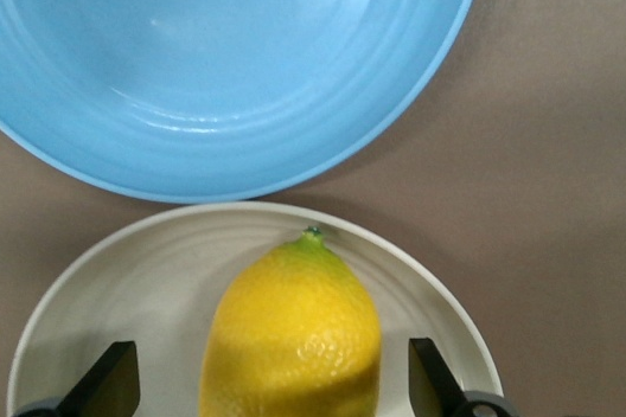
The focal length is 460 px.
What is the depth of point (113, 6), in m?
0.170
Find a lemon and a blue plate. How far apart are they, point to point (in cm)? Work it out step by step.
Lemon: at (293, 354), depth ≈ 13.4 cm
Blue plate: at (181, 47), depth ≈ 17.1 cm
Offset in the image plane ≈ 10.9 cm
Depth offset = 17.1 - 13.4 = 3.7 cm
Total distance = √(offset in the image plane² + depth offset²) = √(10.9² + 3.7²) = 11.5 cm
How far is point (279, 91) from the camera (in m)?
0.171
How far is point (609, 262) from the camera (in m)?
0.184
